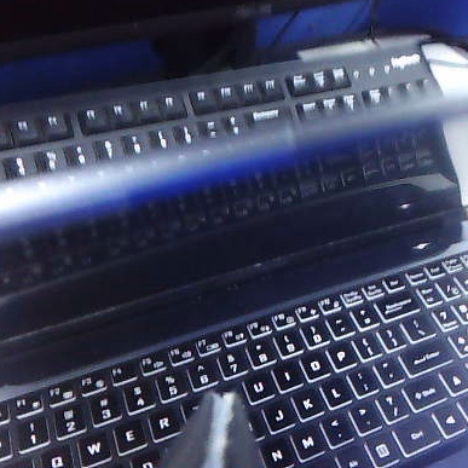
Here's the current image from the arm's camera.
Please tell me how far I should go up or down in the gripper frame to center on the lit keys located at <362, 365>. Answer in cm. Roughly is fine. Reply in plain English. It's 18 cm down in the gripper's frame.
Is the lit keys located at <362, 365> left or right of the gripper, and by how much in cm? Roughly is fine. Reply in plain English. Probably 6 cm to the right.
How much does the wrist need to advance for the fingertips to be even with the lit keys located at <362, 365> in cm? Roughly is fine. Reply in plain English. Close to 17 cm.
